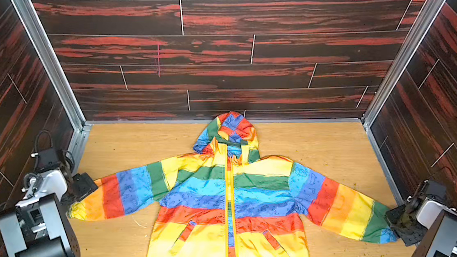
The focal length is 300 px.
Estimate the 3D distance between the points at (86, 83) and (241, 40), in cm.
58.6
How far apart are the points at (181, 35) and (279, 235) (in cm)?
69.1
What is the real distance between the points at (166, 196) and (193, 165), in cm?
15.7
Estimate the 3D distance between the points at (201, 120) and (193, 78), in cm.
25.1
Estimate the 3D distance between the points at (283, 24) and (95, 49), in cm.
61.4
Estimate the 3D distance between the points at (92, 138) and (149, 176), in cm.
30.7
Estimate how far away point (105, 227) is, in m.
0.946
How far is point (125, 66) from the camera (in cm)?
104.6
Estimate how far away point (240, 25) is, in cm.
92.6
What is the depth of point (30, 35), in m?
0.936
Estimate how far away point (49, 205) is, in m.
0.507
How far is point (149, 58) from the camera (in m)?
1.015
